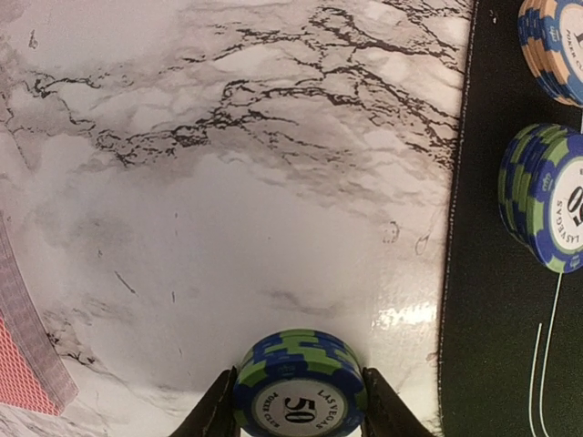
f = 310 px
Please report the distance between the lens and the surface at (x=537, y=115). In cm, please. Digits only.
7.1
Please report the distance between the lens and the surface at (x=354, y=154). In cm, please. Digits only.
7.8
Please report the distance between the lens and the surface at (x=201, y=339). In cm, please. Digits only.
9.1
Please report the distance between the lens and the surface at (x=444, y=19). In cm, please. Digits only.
6.8
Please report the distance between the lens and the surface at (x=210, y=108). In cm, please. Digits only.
7.4
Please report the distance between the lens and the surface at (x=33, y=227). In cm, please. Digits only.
8.1
